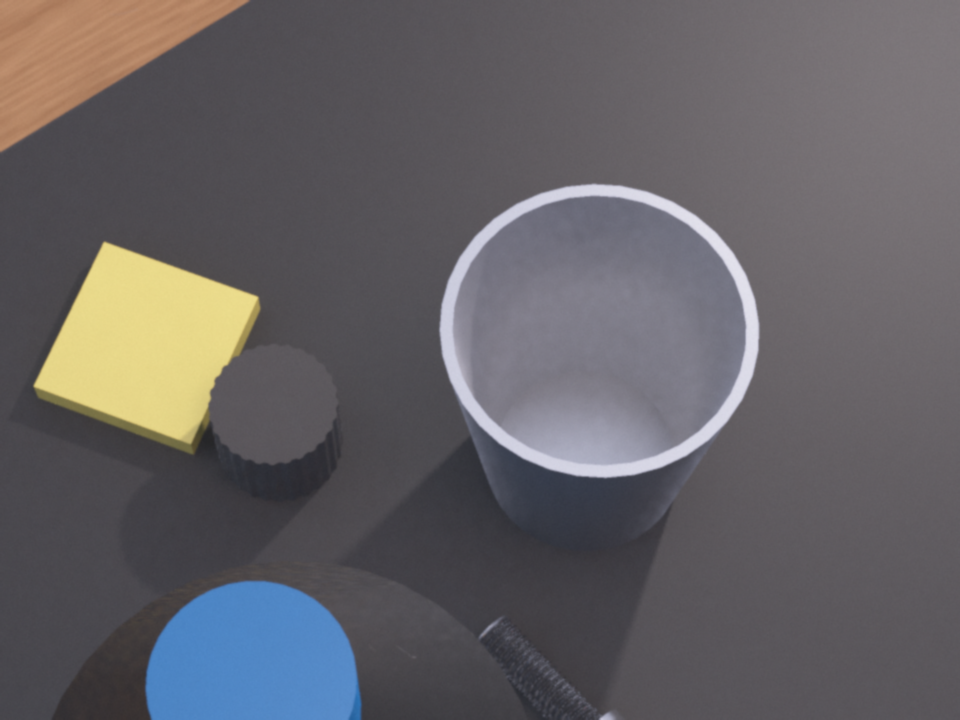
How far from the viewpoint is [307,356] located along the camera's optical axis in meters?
0.69

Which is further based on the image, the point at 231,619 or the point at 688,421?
the point at 688,421

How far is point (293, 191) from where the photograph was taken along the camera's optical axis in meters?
0.74

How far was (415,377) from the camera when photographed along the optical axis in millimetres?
722

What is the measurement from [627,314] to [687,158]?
79mm

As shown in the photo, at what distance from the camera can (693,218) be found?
0.64m

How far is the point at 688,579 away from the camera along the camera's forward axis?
2.295 ft

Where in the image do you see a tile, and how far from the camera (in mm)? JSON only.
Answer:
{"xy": [146, 347], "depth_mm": 716}

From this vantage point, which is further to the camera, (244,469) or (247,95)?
(247,95)

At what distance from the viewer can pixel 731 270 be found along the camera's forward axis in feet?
2.08

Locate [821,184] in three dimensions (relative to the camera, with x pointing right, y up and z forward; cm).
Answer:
(9.9, 5.1, 74.6)

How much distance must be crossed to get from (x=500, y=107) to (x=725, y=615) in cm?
16.6

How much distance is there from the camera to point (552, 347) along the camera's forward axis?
2.310 ft

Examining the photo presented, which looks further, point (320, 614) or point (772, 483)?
point (772, 483)

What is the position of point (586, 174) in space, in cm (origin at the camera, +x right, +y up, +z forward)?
(3.1, 5.4, 74.7)

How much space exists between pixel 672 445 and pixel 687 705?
2.85 inches

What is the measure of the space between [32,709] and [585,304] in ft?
0.60

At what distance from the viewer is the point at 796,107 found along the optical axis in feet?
2.48
